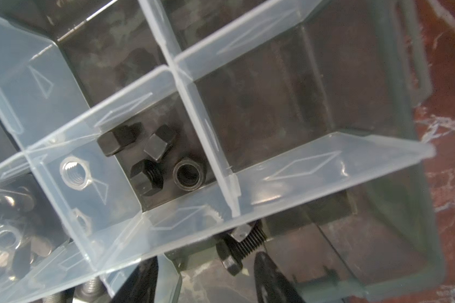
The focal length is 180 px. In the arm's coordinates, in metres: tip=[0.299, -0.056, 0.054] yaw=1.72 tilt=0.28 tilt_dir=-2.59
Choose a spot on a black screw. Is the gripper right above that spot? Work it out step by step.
Black screw: at (240, 246)
Going straight down, the gripper lands at: (212, 213)
Error right in the image ≈ 0.021 m
Error up in the image ≈ -0.014 m
Image right, in the arm's axes = (cos(yaw), sin(yaw)) = (cos(1.72), sin(1.72)) = (-0.149, 0.989)
Image up, in the arm's axes = (-sin(yaw), cos(yaw)) = (-0.989, -0.149)
Move = error right * image right + error up * image up = 0.021 * (-0.149, 0.989) + (-0.014) * (-0.989, -0.149) = (0.011, 0.023) m
Target = tip + move = (0.299, -0.056) + (0.011, 0.023) = (0.310, -0.033) m
Distance to move = sqrt(0.011^2 + 0.023^2) = 0.025 m
Lined up (within 0.02 m)? 0.025 >= 0.02, so no
